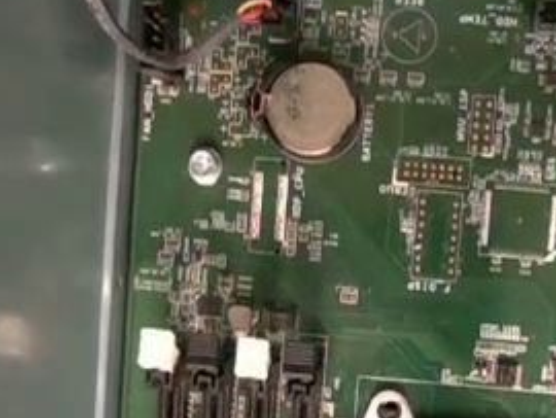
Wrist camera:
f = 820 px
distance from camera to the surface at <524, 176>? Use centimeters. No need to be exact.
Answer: 18cm
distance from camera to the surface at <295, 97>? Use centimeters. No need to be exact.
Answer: 18cm
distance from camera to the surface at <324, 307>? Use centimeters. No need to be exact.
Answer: 19cm
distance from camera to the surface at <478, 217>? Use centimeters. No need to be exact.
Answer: 18cm
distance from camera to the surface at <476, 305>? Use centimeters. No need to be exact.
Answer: 18cm
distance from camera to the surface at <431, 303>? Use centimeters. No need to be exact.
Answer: 18cm
